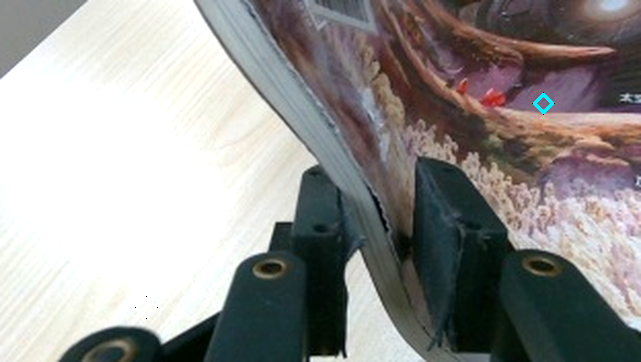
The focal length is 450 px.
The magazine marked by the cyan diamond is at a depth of 0.15 m.
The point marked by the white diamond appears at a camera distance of 0.20 m.
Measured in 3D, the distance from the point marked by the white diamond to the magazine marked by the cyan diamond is 0.18 m.
